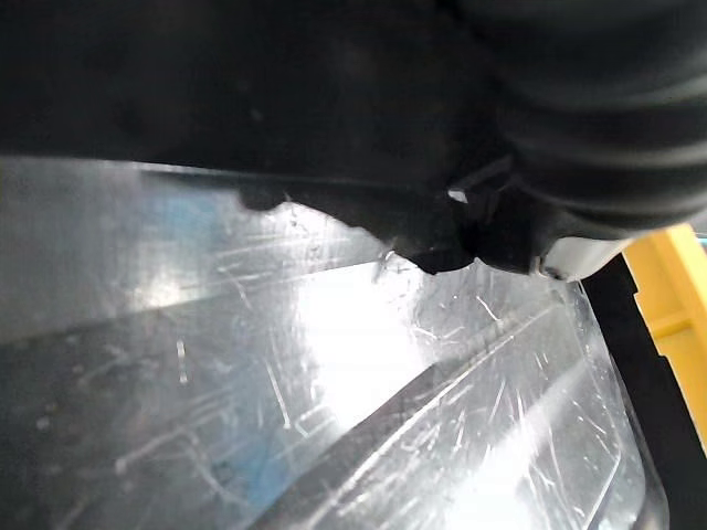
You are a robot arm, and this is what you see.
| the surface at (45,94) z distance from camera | 0.05 meters |
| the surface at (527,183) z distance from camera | 0.08 meters |
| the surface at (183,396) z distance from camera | 0.07 meters |
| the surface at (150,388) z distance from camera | 0.07 meters |
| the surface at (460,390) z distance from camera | 0.09 meters |
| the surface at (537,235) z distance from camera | 0.08 meters |
